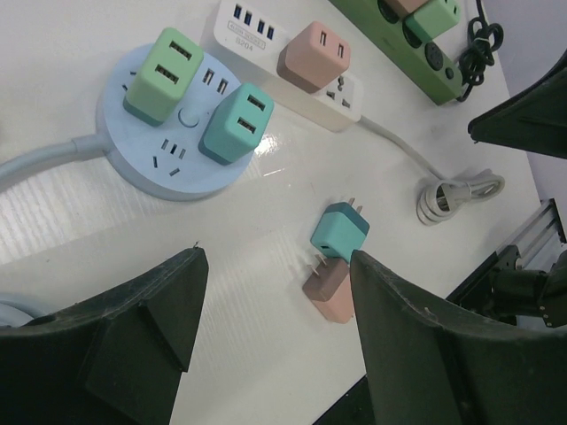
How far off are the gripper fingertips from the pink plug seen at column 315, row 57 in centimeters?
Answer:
about 17.4 cm
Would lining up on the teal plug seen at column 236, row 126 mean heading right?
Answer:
nope
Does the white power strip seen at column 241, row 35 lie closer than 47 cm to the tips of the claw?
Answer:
yep
